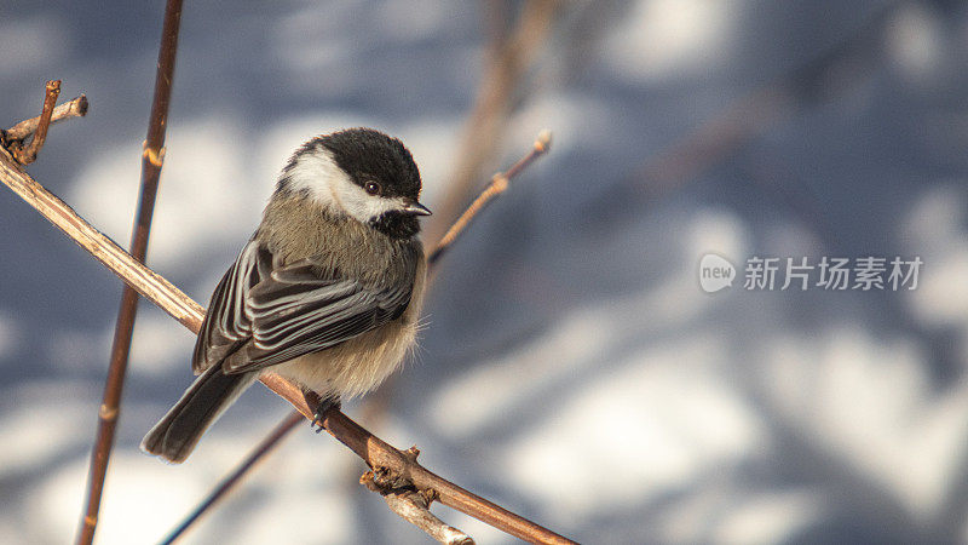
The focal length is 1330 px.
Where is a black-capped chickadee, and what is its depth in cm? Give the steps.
Location: (313, 286)
Endpoints: (180, 460), (408, 150)
Size in pixels = √((408 − 180)² + (460 − 150)²) = 385 px
True size ≈ 10.5 cm
Depth = focal length × true size ÷ size in pixels = 1330 × 10.5 ÷ 385 = 36.3 cm
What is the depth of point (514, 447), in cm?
50.2
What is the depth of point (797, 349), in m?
0.53
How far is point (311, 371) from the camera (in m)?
0.36
